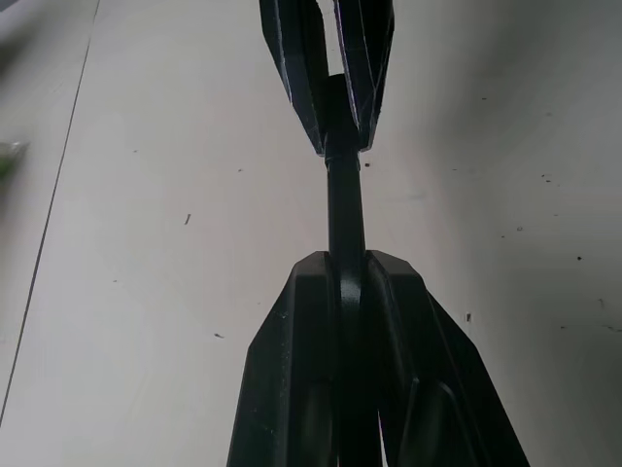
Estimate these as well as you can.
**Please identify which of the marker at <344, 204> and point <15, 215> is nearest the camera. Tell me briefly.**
That's the marker at <344, 204>.

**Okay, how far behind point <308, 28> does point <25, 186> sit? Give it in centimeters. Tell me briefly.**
My estimate is 15.1 centimetres.

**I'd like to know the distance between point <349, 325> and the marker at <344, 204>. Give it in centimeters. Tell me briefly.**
Best guess: 3.4 centimetres.

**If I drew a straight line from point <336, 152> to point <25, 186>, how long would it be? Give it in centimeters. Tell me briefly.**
Somewhere around 24.1 centimetres.

